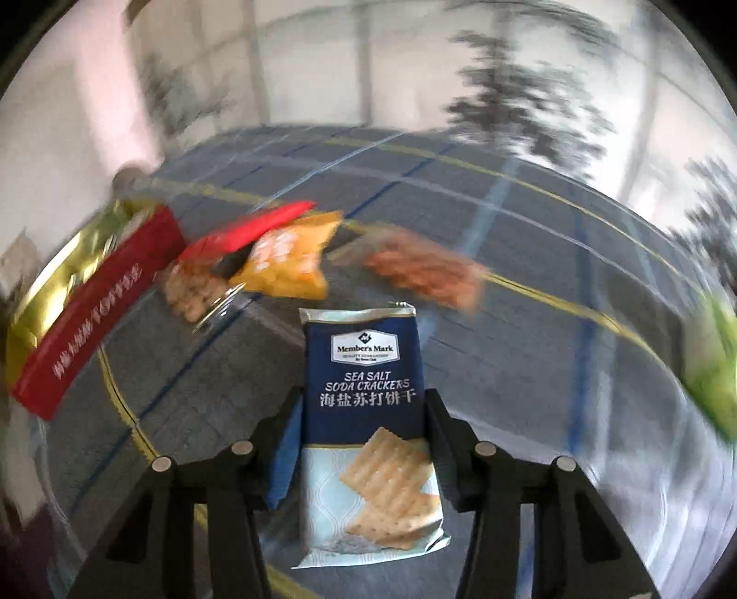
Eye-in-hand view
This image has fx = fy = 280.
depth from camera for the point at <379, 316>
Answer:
About 128 mm
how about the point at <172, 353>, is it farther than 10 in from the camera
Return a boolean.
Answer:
False
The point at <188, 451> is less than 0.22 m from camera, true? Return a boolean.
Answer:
True
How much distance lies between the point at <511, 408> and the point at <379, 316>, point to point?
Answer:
About 83 mm
